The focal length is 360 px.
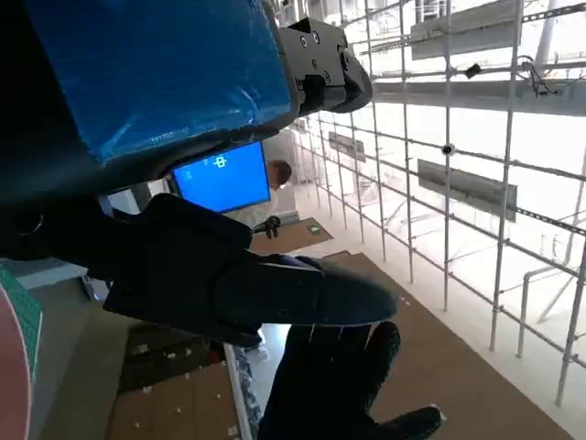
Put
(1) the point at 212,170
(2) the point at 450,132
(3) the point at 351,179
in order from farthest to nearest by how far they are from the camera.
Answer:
1. (3) the point at 351,179
2. (2) the point at 450,132
3. (1) the point at 212,170

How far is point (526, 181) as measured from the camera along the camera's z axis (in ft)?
7.291

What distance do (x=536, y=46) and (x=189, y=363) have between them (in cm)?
277.1

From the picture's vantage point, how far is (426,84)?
2.681 meters

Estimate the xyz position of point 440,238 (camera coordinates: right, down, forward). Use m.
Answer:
(1.259, 0.139, 3.021)

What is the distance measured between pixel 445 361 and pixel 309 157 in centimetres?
311.1

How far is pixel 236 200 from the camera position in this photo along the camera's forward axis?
1.311 m

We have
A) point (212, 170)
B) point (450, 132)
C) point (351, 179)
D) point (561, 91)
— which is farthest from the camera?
point (351, 179)

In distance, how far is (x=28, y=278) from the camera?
3.782 feet

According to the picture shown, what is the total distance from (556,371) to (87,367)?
2734mm

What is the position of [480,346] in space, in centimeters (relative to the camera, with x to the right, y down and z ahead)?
(126.6, 83.6, 238.9)

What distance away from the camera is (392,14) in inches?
112.20

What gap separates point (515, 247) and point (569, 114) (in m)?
0.961

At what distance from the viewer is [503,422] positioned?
1.861m

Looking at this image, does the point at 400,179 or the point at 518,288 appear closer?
the point at 518,288

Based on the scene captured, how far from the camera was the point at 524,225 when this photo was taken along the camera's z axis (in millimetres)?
2318

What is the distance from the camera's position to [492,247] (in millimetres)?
2570

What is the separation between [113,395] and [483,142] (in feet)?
9.446

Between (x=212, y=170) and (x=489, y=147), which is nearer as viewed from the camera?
(x=212, y=170)

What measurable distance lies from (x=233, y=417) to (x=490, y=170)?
2.275 m

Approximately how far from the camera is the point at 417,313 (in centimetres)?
266.2

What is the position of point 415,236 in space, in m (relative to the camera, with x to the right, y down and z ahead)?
(1.134, 0.126, 3.290)

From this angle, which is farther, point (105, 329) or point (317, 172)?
point (317, 172)
